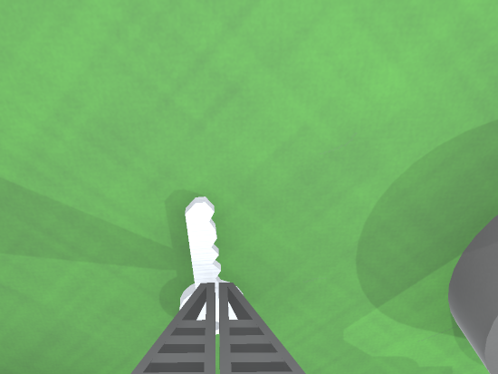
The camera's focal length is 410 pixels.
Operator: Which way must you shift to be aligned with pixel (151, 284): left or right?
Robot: Left, judging by the image.
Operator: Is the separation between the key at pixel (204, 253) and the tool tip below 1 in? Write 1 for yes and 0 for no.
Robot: 1
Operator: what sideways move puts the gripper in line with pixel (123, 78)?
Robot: My estimate is 2 cm to the left.
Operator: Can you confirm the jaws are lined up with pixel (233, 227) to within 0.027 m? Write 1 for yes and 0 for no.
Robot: 1
